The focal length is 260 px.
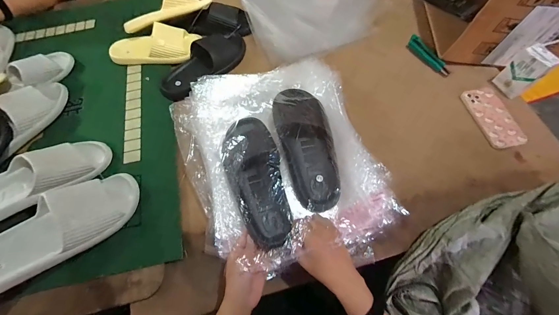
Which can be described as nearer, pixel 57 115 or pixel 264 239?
pixel 264 239

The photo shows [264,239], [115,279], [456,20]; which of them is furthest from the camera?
[456,20]

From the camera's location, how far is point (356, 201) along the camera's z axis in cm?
49.2

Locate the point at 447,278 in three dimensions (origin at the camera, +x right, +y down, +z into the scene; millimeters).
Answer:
(317, 228, 494)

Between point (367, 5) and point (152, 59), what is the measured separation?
60.6cm

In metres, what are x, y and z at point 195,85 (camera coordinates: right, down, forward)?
(-0.187, -0.159, 0.582)

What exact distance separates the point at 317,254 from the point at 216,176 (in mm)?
241

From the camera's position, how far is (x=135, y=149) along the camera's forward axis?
606mm

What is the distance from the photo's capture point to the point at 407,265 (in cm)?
50.0

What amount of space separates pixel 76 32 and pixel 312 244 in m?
0.916

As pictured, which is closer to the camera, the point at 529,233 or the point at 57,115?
the point at 529,233

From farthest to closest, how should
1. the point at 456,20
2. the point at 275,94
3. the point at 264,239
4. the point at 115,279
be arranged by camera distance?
the point at 456,20 → the point at 275,94 → the point at 115,279 → the point at 264,239

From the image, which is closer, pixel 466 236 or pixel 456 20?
pixel 466 236

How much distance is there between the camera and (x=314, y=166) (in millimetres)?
523

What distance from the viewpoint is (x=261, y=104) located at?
23.29 inches

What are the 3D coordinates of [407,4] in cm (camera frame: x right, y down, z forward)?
(35.5, -42.3, 72.5)

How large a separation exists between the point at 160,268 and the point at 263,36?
0.631 metres

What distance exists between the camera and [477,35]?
0.588 metres

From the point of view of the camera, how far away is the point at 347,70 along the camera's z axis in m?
0.690

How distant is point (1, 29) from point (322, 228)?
41.14 inches

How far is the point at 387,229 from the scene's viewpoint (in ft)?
1.697

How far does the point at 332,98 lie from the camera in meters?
0.586

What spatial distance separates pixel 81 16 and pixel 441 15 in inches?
42.30
